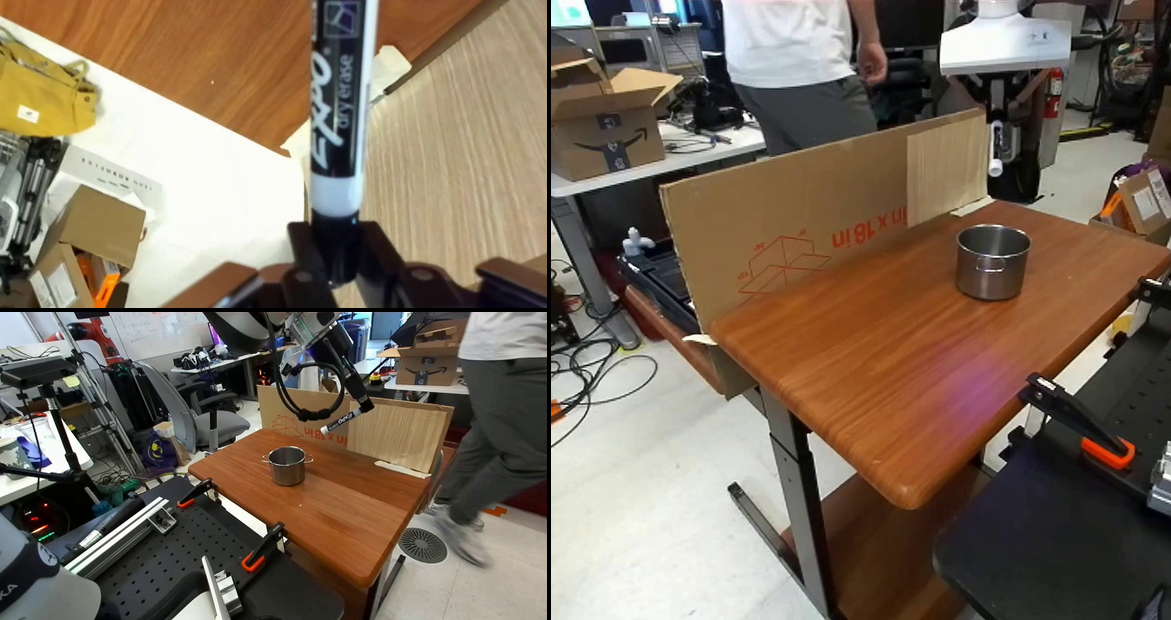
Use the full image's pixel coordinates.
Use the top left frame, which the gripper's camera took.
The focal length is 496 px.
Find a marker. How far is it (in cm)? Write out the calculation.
Pixel: (339, 102)
Endpoints: (311, 118), (366, 119)
Span in the image = sqrt((366 - 311)^2 + (119 - 118)^2) = 55 px
Actual span: about 1.5 cm
Depth = focal length * actual span / span in the image = 496 * 1.5 / 55 = 13.5 cm
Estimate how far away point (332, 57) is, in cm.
12.9
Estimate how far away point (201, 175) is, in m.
1.521
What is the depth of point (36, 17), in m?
0.307
